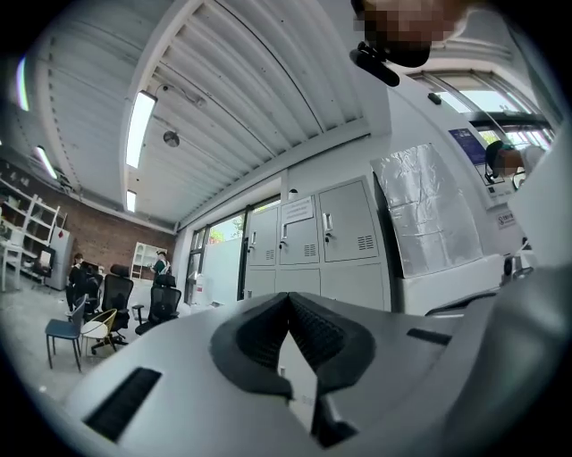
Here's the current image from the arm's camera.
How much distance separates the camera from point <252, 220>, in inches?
About 43.4 in from the camera.
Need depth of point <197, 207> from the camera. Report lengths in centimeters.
Estimated at 302.5 cm.
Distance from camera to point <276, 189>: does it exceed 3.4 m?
No
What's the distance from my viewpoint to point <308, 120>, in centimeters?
126.1 cm.
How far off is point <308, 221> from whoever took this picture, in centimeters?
Roughly 79.0 cm.
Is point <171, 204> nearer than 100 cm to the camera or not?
No
